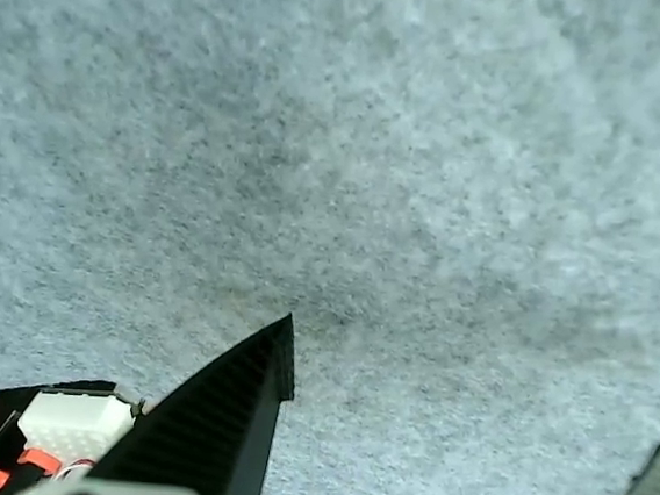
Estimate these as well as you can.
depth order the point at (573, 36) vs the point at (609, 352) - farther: the point at (609, 352)
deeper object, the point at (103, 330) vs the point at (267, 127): the point at (103, 330)
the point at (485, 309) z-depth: 13.0cm
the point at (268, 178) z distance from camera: 11.7cm
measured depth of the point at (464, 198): 10.8cm
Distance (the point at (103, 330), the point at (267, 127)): 11.8cm
